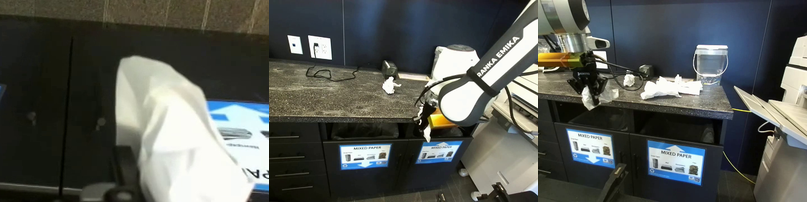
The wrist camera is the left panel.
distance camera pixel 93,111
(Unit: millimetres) Depth: 593 millimetres.
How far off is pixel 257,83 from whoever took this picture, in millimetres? Pixel 257,83 sits about 774 millimetres away.
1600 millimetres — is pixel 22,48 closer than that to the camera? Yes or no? yes
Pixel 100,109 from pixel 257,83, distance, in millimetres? I get 297 millimetres.
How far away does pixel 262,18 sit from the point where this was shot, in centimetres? 106.3 centimetres.
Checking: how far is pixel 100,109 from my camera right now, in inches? Approximately 23.7 inches.
